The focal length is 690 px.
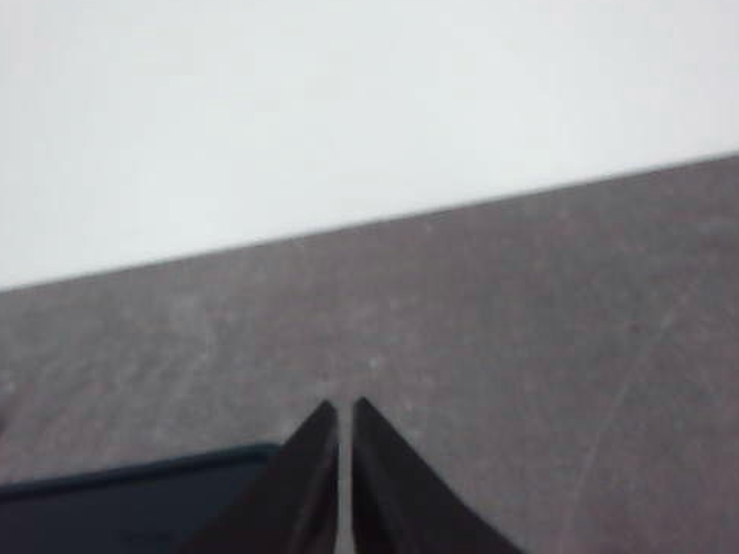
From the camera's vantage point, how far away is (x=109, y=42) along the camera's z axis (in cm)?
67.7

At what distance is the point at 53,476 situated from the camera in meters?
0.481

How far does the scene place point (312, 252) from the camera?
72.5 cm

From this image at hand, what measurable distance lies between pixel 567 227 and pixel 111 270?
50.5 centimetres

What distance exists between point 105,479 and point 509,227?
42.7 cm

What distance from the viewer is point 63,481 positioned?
46.7 cm

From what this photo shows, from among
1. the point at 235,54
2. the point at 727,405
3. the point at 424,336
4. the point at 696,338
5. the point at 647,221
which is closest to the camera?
the point at 727,405

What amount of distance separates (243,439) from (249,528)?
412 mm

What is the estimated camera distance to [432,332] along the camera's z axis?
54.7cm

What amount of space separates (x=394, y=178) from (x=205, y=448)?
37.5 cm

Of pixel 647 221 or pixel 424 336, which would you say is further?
pixel 647 221

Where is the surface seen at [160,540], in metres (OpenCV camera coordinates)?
(-0.122, 0.154, 0.406)

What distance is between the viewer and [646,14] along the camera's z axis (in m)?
0.665

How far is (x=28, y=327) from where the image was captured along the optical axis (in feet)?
2.301

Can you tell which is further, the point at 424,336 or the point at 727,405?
the point at 424,336

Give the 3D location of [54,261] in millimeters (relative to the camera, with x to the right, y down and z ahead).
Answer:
(-365, -18, 791)

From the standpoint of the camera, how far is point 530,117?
0.711 metres
